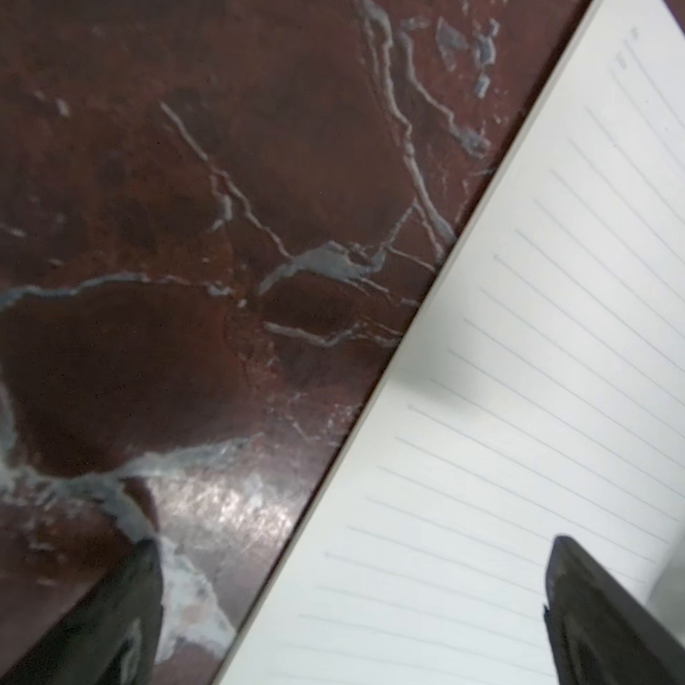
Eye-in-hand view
Is the notebook near x=645, y=387 less than 200 mm from the gripper's fingertips? yes
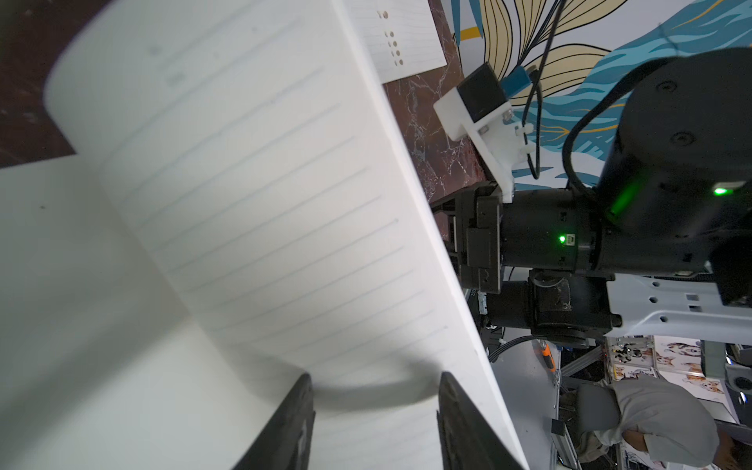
Is the page near x=220, y=106 less than 200 mm from the gripper's fingertips? yes
